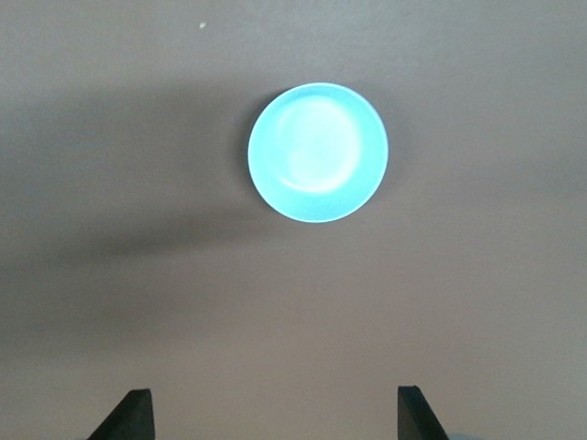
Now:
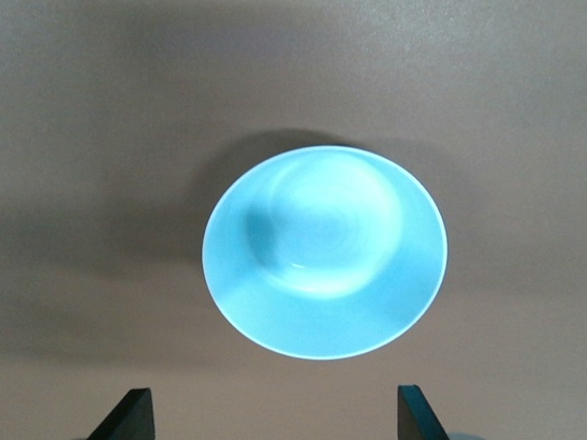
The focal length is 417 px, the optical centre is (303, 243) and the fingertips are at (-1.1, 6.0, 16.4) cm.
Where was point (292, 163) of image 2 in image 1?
[290, 105]
